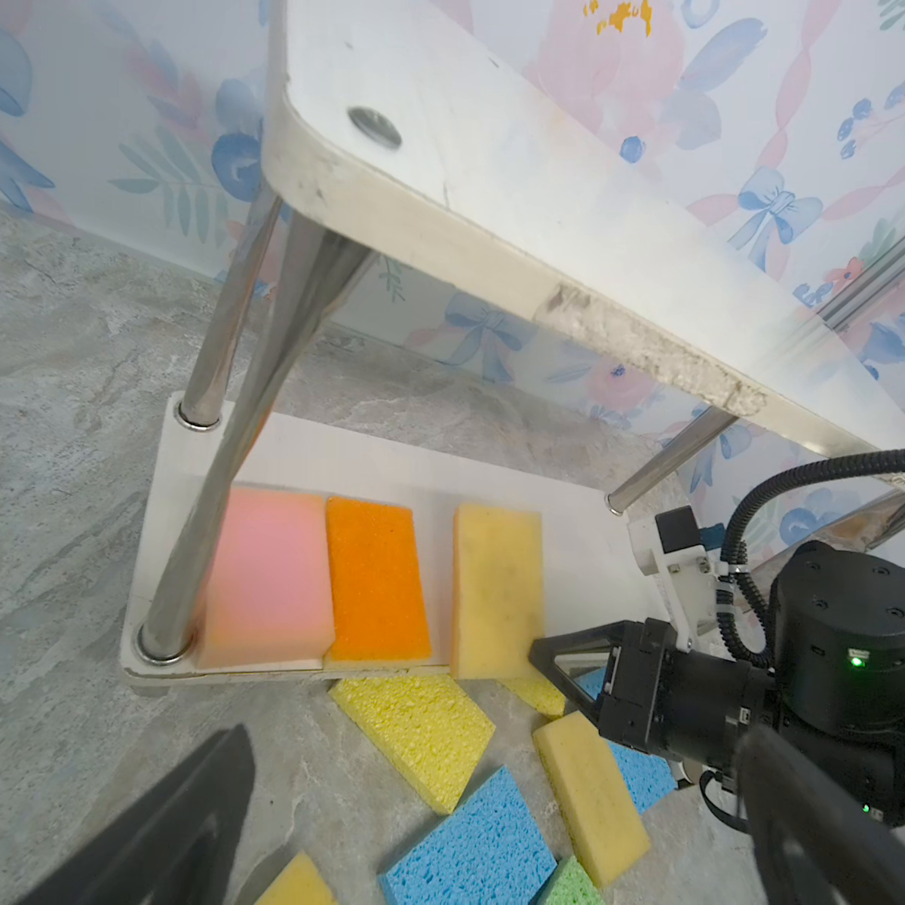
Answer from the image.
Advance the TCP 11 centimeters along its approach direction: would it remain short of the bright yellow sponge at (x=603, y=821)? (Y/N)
Y

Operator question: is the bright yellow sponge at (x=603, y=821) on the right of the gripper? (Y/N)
Y

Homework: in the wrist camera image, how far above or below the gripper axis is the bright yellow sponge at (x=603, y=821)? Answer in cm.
35.8 centimeters down

